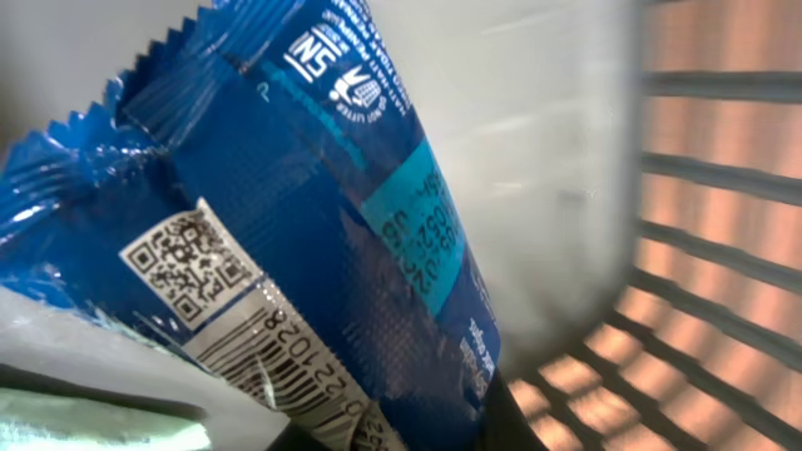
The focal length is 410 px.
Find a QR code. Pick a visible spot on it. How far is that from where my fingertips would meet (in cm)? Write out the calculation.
Where the fingertips would meet: at (398, 370), depth ≈ 9.5 cm
QR code: at (188, 258), depth ≈ 5.1 cm
Ahead = object depth - fingertip depth = 5.1 - 9.5 = -4.4 cm
Right of the fingertips ≈ -2.6 cm
Down from the fingertips ≈ -3.0 cm
Total distance = √(ahead² + right² + down²) = √((-4.4)² + (-2.6)² + (-3.0)²) = 5.9 cm
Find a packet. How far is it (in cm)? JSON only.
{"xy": [263, 219], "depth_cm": 5.3}
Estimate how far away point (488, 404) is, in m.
0.066
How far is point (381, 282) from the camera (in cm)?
6.1
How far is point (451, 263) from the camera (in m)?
0.069
